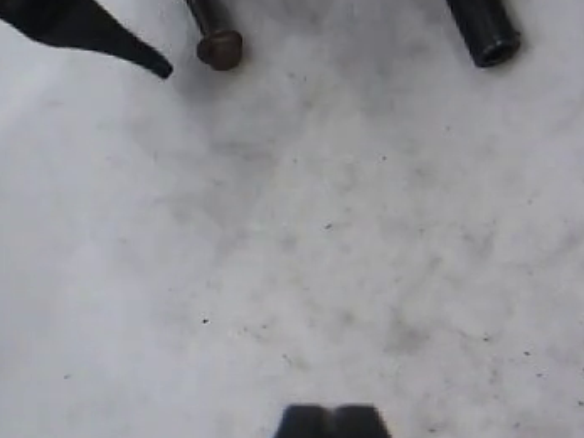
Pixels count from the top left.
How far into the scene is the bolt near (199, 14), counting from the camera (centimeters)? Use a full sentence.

The camera is separated from the bolt near (199, 14) by 35cm.

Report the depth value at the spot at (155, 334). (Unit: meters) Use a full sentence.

The spot at (155, 334) sits 0.36m from the camera.

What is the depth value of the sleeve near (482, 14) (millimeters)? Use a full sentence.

Looking through the camera, the sleeve near (482, 14) is about 294mm away.

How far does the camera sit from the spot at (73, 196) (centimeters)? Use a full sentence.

The spot at (73, 196) lies at roughly 39cm from the camera.

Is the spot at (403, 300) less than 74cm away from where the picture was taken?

Yes.

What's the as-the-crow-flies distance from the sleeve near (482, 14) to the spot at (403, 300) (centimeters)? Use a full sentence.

The vector from the sleeve near (482, 14) to the spot at (403, 300) has a length of 11cm.

